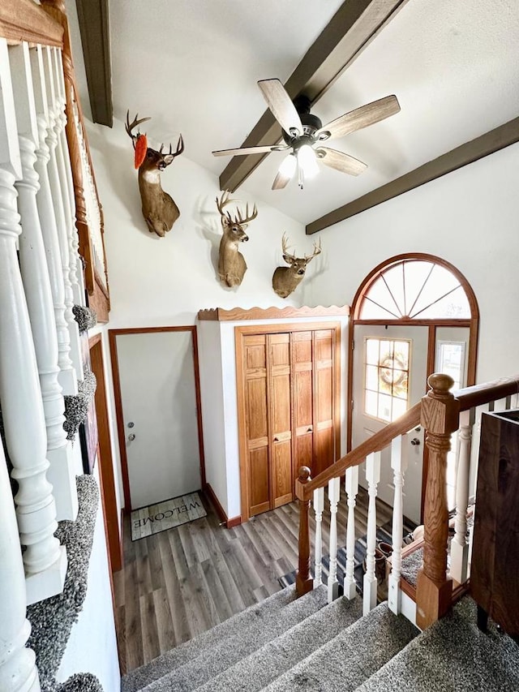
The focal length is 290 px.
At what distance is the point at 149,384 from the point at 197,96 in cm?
296

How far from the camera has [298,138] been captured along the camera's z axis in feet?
6.29

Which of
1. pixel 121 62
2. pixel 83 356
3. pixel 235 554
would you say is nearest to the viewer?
pixel 83 356

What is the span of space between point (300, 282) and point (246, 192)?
4.72 feet

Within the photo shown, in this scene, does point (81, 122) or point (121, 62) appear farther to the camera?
point (121, 62)

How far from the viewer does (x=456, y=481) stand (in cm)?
116

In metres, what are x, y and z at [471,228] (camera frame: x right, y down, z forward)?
(1.78, -0.99, 2.40)

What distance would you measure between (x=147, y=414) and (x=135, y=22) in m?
3.48

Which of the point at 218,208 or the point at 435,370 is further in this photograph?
the point at 218,208

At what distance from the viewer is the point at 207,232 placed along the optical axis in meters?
3.70

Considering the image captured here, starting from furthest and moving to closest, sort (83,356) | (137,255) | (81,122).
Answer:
(137,255)
(81,122)
(83,356)

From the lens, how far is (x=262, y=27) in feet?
5.99

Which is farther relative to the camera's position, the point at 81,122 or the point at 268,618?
the point at 268,618

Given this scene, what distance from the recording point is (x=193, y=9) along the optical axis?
1.81 metres

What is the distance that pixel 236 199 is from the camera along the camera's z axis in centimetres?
383

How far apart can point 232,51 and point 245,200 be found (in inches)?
73.1

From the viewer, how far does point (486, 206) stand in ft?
7.52

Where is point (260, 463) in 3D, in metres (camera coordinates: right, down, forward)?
(0.01, 1.36, 3.30)

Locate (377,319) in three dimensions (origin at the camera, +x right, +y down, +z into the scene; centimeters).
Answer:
(140, -32, 340)

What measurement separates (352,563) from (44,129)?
207 centimetres

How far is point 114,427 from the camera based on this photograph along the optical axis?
3.31 meters

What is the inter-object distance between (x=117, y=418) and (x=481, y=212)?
13.4ft

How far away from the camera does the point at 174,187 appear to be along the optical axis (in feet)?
11.5
